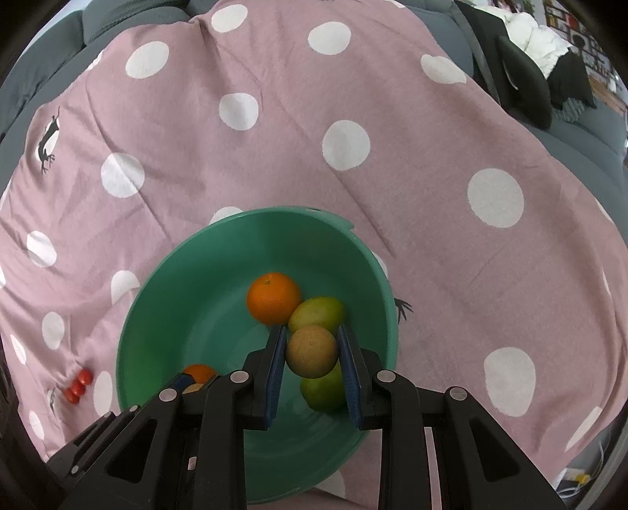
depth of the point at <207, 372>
It's roughly 16.6 centimeters from the lens.
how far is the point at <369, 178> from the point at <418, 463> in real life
Looks like 27.3 centimeters.
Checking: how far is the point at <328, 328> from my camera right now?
I'd estimate 16.7 centimeters.
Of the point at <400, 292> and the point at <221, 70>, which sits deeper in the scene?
The point at <221, 70>.
